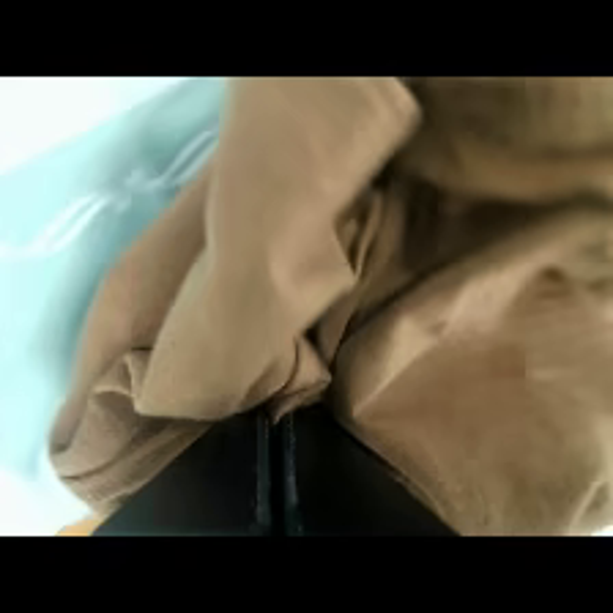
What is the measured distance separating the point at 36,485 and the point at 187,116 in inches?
4.80

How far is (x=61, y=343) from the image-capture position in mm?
179

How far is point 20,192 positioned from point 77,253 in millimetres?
21

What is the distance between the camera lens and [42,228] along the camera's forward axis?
15.9 centimetres

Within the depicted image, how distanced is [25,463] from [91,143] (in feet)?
0.328

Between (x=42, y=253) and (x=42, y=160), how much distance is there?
24 mm

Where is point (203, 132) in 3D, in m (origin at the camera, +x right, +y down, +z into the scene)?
(-0.021, -0.047, 0.166)

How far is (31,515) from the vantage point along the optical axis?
0.209 metres

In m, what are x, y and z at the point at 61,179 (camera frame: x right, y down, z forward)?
(-0.053, -0.033, 0.155)

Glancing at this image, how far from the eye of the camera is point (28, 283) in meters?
0.165

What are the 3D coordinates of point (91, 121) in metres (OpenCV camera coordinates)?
(-0.045, -0.045, 0.151)

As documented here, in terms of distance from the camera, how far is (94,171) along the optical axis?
0.158 metres

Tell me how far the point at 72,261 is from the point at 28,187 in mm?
23

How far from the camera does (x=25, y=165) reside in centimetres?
14.9

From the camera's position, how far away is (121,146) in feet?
0.518

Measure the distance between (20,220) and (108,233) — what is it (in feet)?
0.071

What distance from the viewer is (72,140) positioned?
0.151 m

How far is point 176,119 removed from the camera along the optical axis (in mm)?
161
